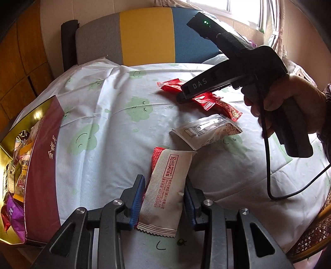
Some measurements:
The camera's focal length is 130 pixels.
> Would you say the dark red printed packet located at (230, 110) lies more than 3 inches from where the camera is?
yes
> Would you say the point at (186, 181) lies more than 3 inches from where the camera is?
yes
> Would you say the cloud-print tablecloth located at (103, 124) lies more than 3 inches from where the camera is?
yes
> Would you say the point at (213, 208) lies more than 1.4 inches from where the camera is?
yes
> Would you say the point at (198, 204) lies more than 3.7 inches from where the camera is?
no
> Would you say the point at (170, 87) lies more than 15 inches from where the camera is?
no
